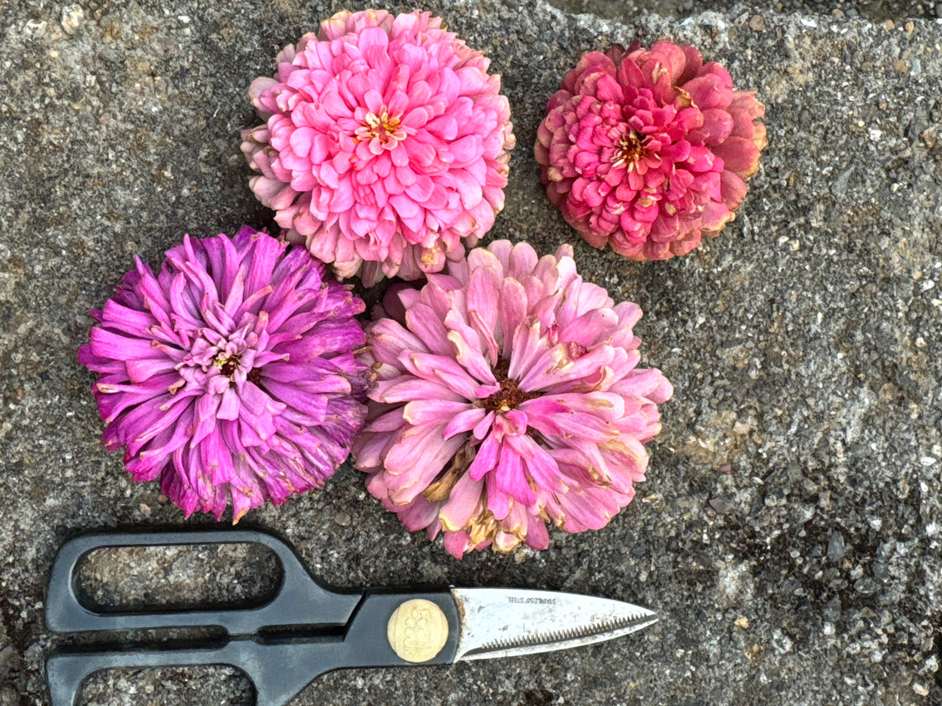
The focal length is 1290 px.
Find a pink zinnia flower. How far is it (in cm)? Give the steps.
Position in the image: (507, 401)
Edge pixels: (414, 529), (591, 284)
Span in the image = sqrt((591 - 414)^2 + (529 - 284)^2) = 302 px
Real span: about 8.9 cm
Distance = focal length * real span / span in the image = 1290 * 8.9 / 302 = 38.0 cm
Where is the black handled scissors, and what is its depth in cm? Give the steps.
Position in the image: (310, 640)
Edge pixels: (50, 654), (655, 616)
Span in the image = sqrt((655 - 50)^2 + (654 - 616)^2) = 606 px
Real span: about 20.3 cm
Distance = focal length * real span / span in the image = 1290 * 20.3 / 606 = 43.2 cm
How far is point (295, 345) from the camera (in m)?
0.37
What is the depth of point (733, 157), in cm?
39.6
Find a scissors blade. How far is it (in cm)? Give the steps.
Position in the image: (537, 621)
Edge pixels: (461, 624), (658, 619)
Span in the image = sqrt((658 - 461)^2 + (624 - 619)^2) = 197 px
Real span: about 6.7 cm
Distance = focal length * real span / span in the image = 1290 * 6.7 / 197 = 43.9 cm
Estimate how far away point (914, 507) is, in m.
0.46
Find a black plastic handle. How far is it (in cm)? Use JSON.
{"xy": [241, 656], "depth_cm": 42.8}
